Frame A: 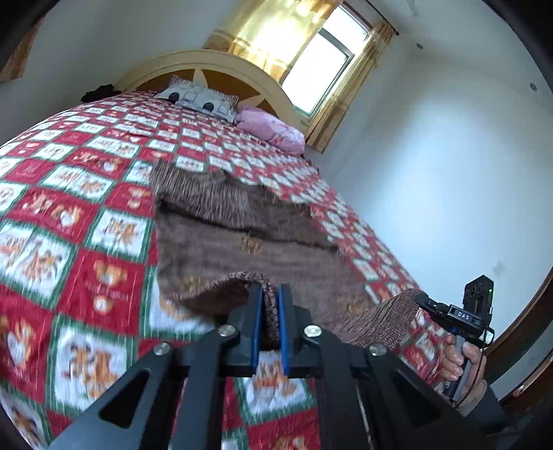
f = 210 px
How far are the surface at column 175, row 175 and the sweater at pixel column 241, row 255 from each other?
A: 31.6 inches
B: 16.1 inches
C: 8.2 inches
C: 8.2 inches

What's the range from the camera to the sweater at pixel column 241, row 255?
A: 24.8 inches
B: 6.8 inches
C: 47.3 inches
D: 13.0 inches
D: 13.0 inches

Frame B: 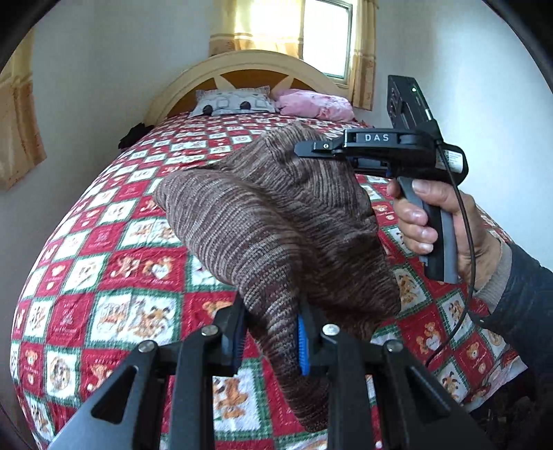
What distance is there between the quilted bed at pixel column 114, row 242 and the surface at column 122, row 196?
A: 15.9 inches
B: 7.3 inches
B: 7.3 inches

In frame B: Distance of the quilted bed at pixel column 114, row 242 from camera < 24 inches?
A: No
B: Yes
B: Yes

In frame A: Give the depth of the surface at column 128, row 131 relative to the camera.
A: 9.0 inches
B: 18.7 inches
B: 18.7 inches

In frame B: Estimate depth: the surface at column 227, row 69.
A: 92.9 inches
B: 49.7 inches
B: 49.7 inches

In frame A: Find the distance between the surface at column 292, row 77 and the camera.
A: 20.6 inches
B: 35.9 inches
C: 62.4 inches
C: 62.4 inches

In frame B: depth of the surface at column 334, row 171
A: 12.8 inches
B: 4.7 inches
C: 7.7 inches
C: 7.7 inches

